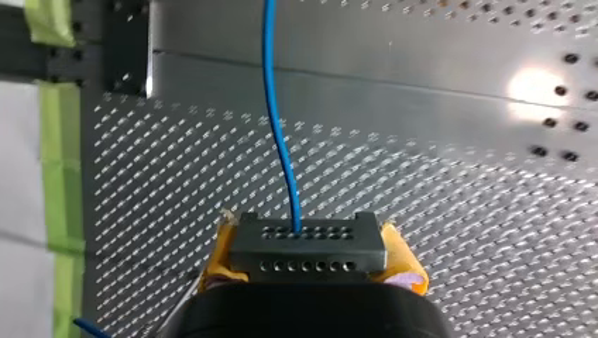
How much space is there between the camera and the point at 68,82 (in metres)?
0.477

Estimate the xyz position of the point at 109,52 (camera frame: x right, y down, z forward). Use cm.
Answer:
(-20.6, -13.8, 45.9)

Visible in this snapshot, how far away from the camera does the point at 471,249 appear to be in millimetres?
470

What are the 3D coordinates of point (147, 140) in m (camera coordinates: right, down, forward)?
(-0.175, -0.047, 0.485)

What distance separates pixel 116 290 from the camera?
21.74 inches

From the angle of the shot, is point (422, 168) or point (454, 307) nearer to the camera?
point (422, 168)

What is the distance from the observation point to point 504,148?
0.433 m

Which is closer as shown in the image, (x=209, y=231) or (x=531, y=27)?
(x=531, y=27)

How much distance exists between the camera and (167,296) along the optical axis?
54.4 centimetres

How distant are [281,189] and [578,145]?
0.306 metres

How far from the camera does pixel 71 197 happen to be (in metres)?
0.521

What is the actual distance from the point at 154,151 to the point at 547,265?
0.455 m

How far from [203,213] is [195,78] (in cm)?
15.6

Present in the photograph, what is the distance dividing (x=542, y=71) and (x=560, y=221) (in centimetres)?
15.9

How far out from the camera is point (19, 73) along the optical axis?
0.490m

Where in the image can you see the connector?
[309, 244]

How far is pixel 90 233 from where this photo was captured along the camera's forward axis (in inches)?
20.95

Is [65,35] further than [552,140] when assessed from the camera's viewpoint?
Yes
